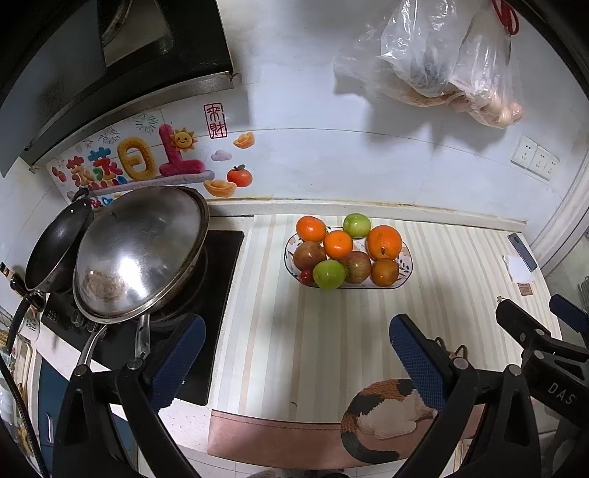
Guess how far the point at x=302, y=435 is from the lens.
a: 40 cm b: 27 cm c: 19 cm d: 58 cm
b

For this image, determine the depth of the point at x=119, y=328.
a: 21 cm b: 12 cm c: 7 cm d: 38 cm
d

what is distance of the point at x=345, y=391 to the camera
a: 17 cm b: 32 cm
b

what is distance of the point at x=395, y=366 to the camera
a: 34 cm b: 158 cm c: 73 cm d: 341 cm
a

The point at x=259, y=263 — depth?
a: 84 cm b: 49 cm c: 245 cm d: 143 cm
b

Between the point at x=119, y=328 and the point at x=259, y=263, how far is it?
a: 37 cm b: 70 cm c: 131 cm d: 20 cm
a

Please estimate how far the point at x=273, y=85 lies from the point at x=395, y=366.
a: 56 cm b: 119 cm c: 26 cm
a

